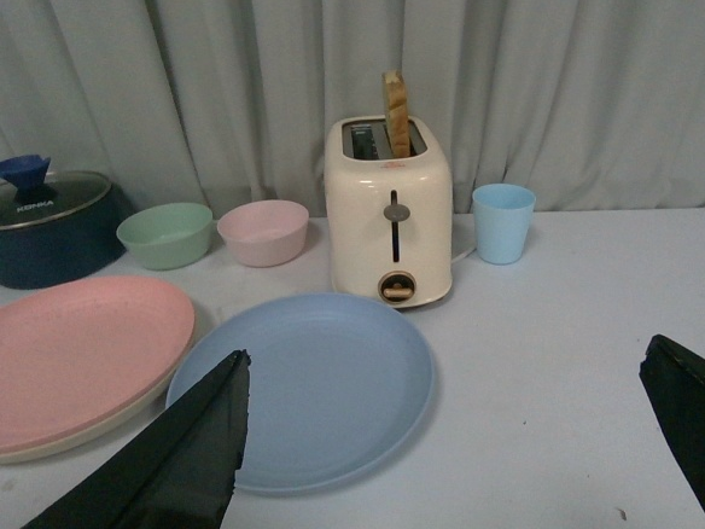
the blue plate @ (x=342, y=371) lateral position vs fingertips (centimeters; positive means right) ... -5.0
camera depth of the blue plate @ (x=342, y=371) (centimeters) ... 44.8
the toaster @ (x=390, y=205) horizontal offset from tool tip (centimeters; use signs: + is right) ... -0.6
gripper line to the blue plate @ (x=342, y=371), vertical (wrist cam) (centimeters; positive means down) ... 25.7
